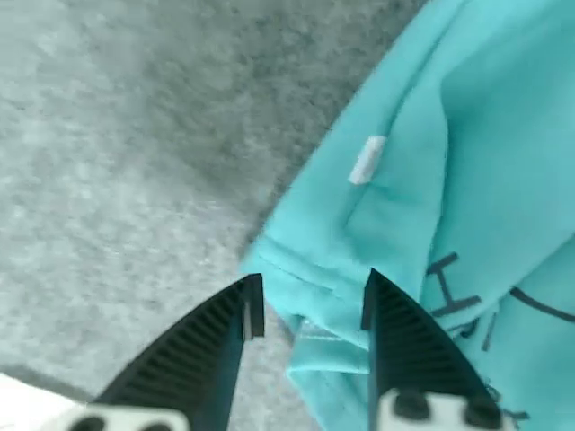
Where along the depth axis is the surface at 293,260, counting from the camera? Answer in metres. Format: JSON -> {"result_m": 0.145}
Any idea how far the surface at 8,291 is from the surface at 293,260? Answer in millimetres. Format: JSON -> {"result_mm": 122}
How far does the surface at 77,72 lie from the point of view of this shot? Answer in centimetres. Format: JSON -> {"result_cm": 13.9}
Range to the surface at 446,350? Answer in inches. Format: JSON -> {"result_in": 3.7}
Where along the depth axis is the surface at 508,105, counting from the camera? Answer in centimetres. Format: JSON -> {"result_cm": 11.8}
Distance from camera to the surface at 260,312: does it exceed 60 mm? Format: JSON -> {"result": true}
